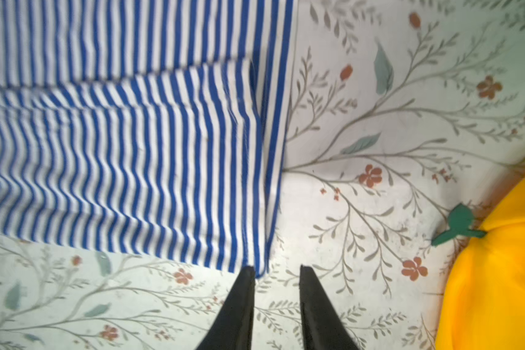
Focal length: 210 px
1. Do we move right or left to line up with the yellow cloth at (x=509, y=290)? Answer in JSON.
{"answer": "right"}
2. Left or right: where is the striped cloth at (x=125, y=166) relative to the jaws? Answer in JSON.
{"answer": "left"}
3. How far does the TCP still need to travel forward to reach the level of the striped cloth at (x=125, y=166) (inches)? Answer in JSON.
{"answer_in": 2.9}
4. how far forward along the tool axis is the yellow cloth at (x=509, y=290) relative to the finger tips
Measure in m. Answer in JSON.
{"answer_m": 0.020}
